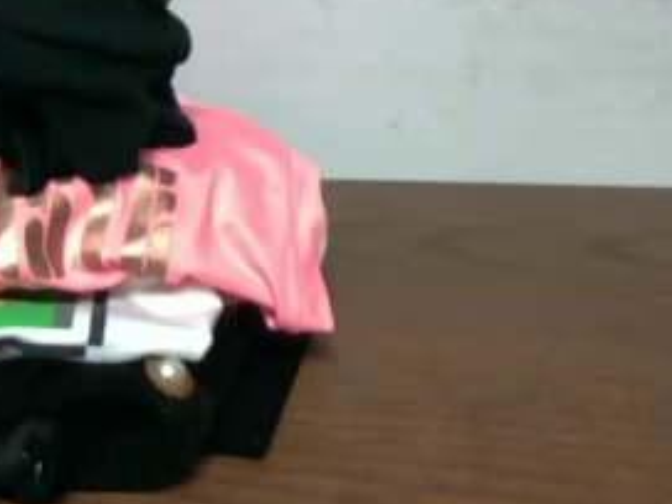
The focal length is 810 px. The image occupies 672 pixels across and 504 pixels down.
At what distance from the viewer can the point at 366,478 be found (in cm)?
34.2

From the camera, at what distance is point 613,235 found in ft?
1.799

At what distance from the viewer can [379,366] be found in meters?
0.412

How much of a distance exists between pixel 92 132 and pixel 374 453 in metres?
0.182

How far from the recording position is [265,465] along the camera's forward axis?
1.139ft

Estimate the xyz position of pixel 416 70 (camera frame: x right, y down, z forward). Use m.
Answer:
(0.058, -0.130, 0.584)

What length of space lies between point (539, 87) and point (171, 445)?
39.5cm

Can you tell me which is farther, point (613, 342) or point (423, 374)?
point (613, 342)

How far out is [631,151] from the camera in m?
0.610

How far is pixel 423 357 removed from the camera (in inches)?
16.61

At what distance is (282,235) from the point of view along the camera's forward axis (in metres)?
0.371

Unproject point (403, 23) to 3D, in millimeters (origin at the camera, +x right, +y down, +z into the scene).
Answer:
(48, -159, 570)

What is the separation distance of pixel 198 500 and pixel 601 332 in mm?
242

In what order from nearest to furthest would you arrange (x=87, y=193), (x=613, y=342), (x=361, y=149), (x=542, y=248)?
(x=87, y=193), (x=613, y=342), (x=542, y=248), (x=361, y=149)

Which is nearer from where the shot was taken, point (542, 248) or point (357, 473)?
point (357, 473)

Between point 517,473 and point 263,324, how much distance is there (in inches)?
5.38

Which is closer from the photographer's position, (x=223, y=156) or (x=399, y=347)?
(x=223, y=156)

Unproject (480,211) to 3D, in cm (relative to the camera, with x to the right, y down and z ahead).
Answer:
(10.5, -2.9, 58.1)

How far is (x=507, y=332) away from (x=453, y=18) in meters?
0.242

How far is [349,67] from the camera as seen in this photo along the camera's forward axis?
0.585 meters

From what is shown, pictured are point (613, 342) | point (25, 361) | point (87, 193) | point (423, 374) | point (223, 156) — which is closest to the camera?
point (25, 361)

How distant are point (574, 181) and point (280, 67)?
240 mm

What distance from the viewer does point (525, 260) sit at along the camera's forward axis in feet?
1.689
